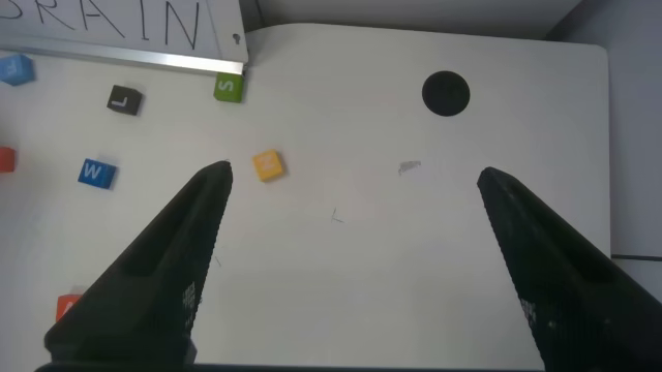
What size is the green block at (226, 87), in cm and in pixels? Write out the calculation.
Real size ≈ 3.2 cm
Endpoints: (216, 86), (242, 89)
Apparent size = √((242 − 216)² + (89 − 86)²) = 26 px
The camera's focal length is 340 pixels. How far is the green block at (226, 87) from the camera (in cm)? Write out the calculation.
Depth = focal length × real size / apparent size = 340 × 3.2 / 26 = 41.8 cm
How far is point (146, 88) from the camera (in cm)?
42.2
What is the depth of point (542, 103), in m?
0.41
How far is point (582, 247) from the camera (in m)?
0.08
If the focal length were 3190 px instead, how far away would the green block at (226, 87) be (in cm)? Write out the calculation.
Depth = focal length × real size / apparent size = 3190 × 3.2 / 26 = 392.6 cm
